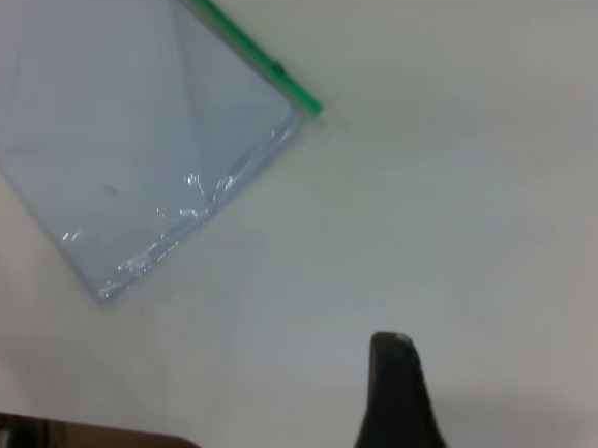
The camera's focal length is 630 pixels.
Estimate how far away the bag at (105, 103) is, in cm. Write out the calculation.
Actual span: about 23.1 cm
Edges: (11, 182), (219, 10)
Span in pixels = sqrt((219 - 11)^2 + (182 - 10)^2) = 270 px
Distance = focal length * actual span / span in pixels = 630 * 23.1 / 270 = 53.9 cm
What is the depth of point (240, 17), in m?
0.552
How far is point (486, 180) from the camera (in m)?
0.479
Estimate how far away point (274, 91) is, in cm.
52.5
